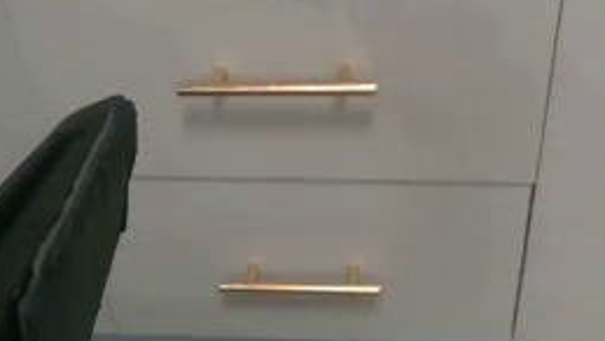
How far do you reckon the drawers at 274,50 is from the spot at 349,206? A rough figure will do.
7 inches
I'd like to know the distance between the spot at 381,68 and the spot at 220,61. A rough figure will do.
5 inches
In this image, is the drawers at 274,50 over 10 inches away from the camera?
Yes
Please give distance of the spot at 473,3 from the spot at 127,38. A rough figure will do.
10 inches
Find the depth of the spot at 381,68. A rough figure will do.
23 inches
